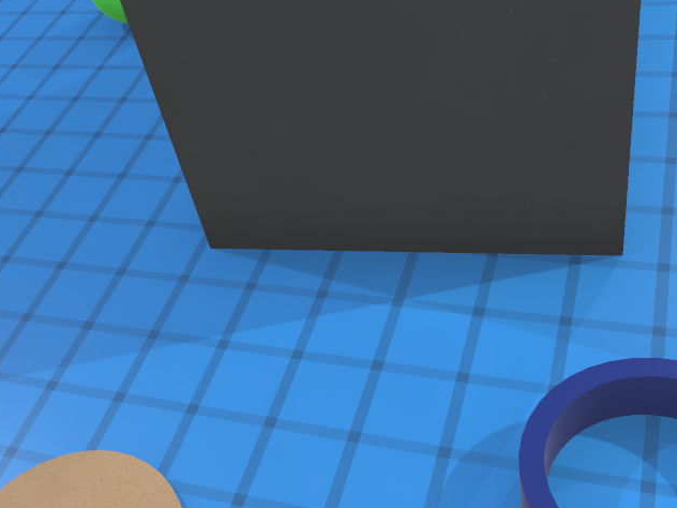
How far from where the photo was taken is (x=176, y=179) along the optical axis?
1.666 ft

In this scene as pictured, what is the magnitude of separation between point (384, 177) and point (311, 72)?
6.2cm

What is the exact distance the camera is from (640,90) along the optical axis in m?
0.494

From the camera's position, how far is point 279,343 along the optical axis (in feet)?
1.334

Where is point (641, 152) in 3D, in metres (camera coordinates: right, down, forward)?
(0.151, -0.051, 0.458)

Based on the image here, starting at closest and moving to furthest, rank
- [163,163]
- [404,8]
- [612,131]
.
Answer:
[404,8] → [612,131] → [163,163]

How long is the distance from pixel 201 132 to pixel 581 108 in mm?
164

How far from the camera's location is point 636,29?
1.087ft

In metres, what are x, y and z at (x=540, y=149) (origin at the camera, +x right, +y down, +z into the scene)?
(0.084, -0.043, 0.377)

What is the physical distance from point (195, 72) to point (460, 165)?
0.121 metres

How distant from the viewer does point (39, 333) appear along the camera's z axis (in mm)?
436

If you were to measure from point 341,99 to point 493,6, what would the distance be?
7.5 centimetres

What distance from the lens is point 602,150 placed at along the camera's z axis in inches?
14.65

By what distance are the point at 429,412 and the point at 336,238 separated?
107 mm

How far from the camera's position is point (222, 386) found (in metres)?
0.394

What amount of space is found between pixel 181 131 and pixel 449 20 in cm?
13.5

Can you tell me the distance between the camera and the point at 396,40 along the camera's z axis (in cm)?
35.2

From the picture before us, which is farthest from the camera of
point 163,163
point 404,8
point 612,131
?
point 163,163

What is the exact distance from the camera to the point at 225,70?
1.239ft

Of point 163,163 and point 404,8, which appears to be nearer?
point 404,8

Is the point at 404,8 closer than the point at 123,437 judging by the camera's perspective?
Yes

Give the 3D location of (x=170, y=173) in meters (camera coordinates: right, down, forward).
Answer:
(-0.097, -0.047, 0.513)
